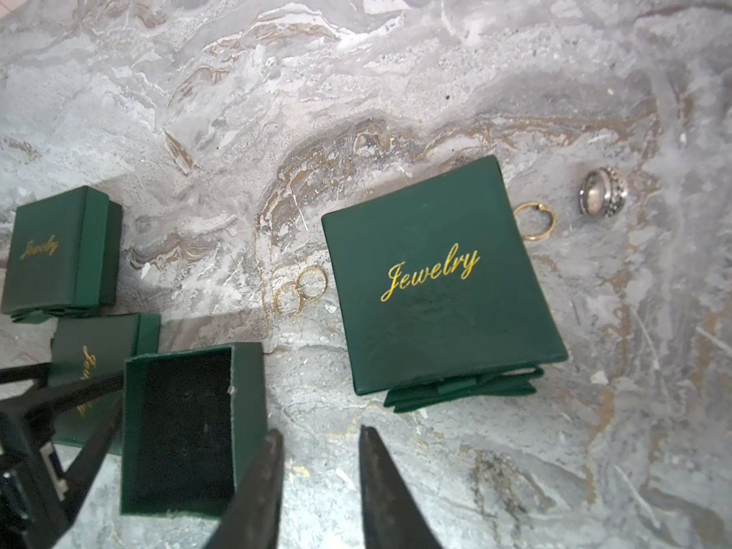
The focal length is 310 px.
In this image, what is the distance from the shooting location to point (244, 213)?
0.213 m

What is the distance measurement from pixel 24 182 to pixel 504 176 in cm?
45.2

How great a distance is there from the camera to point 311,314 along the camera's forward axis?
7.47 inches

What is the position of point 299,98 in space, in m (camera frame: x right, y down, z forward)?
(-0.050, -0.122, 0.221)

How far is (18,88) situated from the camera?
316 millimetres

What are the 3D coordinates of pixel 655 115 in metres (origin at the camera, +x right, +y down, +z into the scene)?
(0.141, -0.074, 0.172)

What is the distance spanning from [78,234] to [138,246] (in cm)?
4.0

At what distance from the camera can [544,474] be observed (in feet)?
0.506

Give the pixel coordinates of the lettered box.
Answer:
(439, 280)

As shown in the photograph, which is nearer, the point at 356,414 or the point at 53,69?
the point at 356,414

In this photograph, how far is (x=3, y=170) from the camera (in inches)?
11.52

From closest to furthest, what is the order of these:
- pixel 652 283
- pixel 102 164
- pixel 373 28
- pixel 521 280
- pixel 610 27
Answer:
pixel 521 280 < pixel 652 283 < pixel 610 27 < pixel 373 28 < pixel 102 164

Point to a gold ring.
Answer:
[535,221]

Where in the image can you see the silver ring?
(602, 191)

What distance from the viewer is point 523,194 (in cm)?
17.8

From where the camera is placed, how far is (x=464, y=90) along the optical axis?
0.639 ft

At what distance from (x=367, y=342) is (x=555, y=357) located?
7.3 centimetres

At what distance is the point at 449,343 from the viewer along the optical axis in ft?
0.452

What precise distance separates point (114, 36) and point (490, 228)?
0.410 meters
